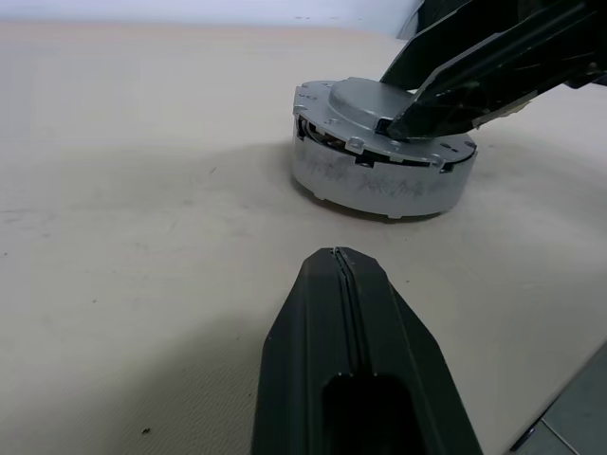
Find out if the spot at (105, 403) is farther than 6.2 cm from the camera
Answer yes or no.
Yes
Say the depth of the motor housing near (380, 186). In centimeters, please. A rough figure will do.
15 cm.
Compute the depth of the spot at (90, 338) in camera coordinates. In centimeters, please. A rough figure will do.
It's 10 cm away.
From the motor housing near (380, 186), how far is the spot at (230, 176)? In centimeters, please. A rough figure will do.
The distance is about 7 cm.
Camera-to-spot at (230, 176) range? In centimeters, please. A rough figure will do.
Close to 18 cm.
The spot at (527, 93) — depth? In centimeters, please. A rough figure will do.
I'd say 12 cm.
how far is it the spot at (148, 308) to the spot at (236, 266)
In centimeters, please. A rough figure will do.
That's roughly 3 cm.
Work out how far the spot at (148, 308) is from the camera's viewpoint. In centimeters, please. A rough figure will do.
11 cm.
